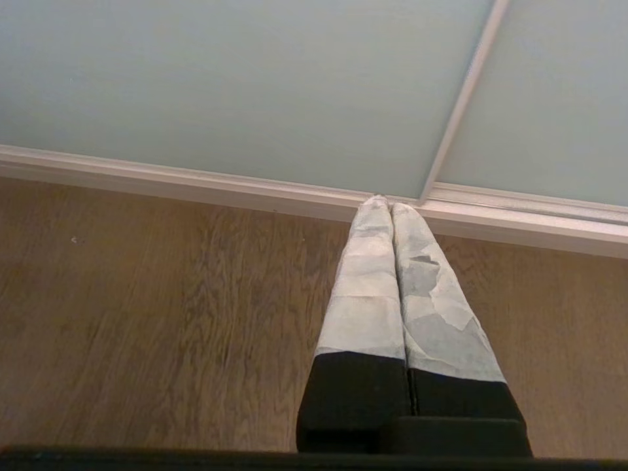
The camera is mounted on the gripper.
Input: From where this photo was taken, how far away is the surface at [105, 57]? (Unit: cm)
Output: 54.0 centimetres
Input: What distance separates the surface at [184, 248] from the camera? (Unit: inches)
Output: 29.8 inches
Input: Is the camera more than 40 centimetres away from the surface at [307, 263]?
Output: Yes
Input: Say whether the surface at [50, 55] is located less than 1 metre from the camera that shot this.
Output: Yes
